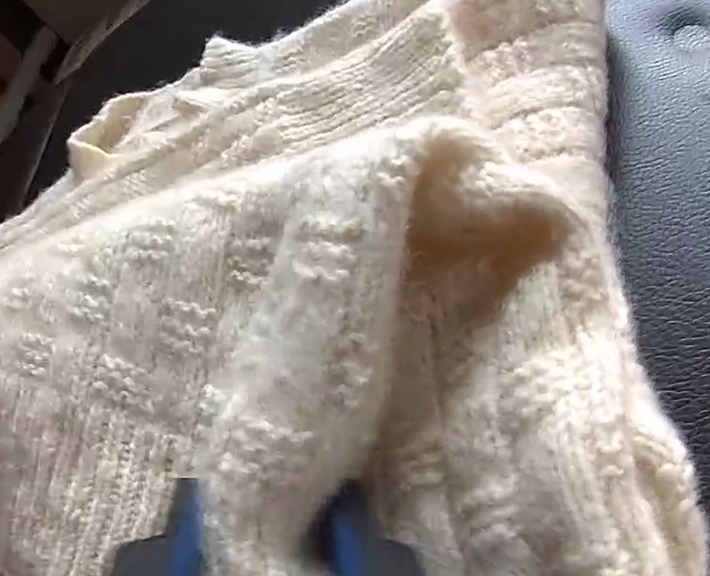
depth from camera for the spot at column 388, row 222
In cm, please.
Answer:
About 10.9 cm from the camera.
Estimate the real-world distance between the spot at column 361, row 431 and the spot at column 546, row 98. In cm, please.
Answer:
About 10.5 cm, straight-line.
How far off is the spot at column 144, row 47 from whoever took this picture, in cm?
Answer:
Roughly 43.8 cm.
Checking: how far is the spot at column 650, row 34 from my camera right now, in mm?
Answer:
The camera is 155 mm from the spot at column 650, row 34.
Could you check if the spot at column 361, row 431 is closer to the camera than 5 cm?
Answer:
no
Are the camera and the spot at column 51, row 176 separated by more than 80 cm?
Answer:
no
